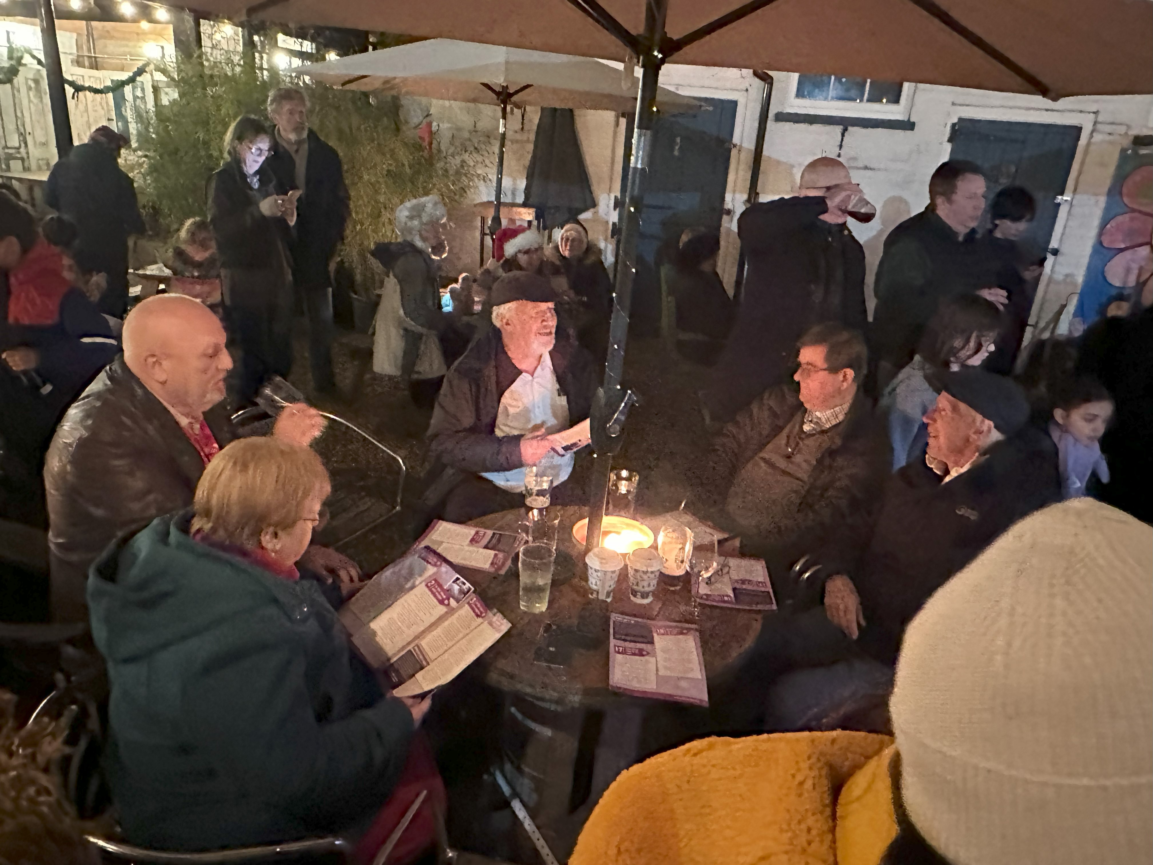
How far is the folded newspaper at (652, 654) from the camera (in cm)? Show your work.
Opposite edges: (609, 665), (704, 666)
Actual span ≈ 22.2 cm
Apparent span = √((704 - 609)² + (666 - 665)²) = 95 px
Focal length ≈ 720 px
Depth = focal length × actual span / apparent span = 720 × 22.2 / 95 = 168.3 cm
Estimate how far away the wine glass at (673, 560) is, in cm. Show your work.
Opposite edges: (674, 524), (678, 587)
Actual span ≈ 17.5 cm
Apparent span = √((678 - 674)² + (587 - 524)²) = 63 px
Depth = focal length × actual span / apparent span = 720 × 17.5 / 63 = 200.0 cm
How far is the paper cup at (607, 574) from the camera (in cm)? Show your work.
Opposite edges: (605, 547), (605, 601)
Actual span ≈ 14.0 cm
Apparent span = 601 - 547 = 54 px
Depth = focal length × actual span / apparent span = 720 × 14.0 / 54 = 186.7 cm
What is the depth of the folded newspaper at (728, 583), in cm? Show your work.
Opposite edges: (691, 580), (771, 584)
Actual span ≈ 22.1 cm
Apparent span = √((771 - 691)² + (584 - 580)²) = 80 px
Depth = focal length × actual span / apparent span = 720 × 22.1 / 80 = 198.9 cm
